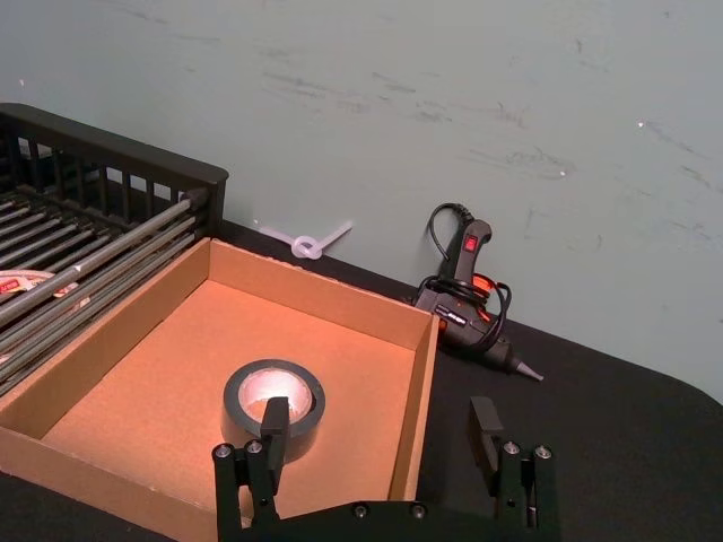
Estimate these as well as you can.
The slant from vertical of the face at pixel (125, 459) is 89°.
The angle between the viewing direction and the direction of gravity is 59°.
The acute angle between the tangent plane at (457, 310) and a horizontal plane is 39°.
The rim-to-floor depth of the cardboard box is 0.038 m.
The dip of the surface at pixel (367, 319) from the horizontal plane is 87°.
